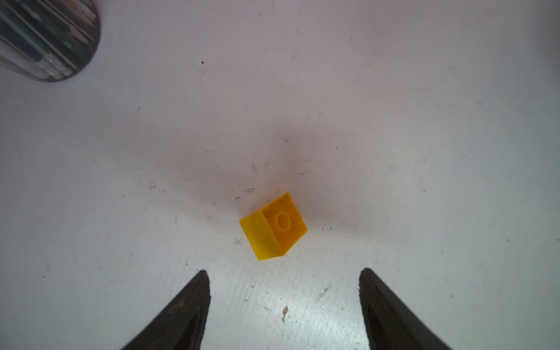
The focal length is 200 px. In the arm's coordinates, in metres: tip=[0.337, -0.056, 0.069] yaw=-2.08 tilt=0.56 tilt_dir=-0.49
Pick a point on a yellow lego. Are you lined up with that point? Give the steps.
Yellow lego: at (275, 226)
Going straight down, the gripper lands at: (280, 261)
Error right in the image ~ -0.003 m
Error up in the image ~ 0.020 m
Image right, in the arm's axes = (cos(yaw), sin(yaw)) = (cos(-2.08), sin(-2.08)) = (-0.487, -0.873)
Image up, in the arm's axes = (-sin(yaw), cos(yaw)) = (0.873, -0.487)
Move = error right * image right + error up * image up = -0.003 * (-0.487, -0.873) + 0.020 * (0.873, -0.487) = (0.019, -0.007) m
New position = tip + move = (0.337, -0.056) + (0.019, -0.007) = (0.356, -0.063) m
Length of the move = sqrt(0.019**2 + (-0.007)**2) = 0.02025 m
Lined up (within 0.02 m)? 0.02025 >= 0.02, so no
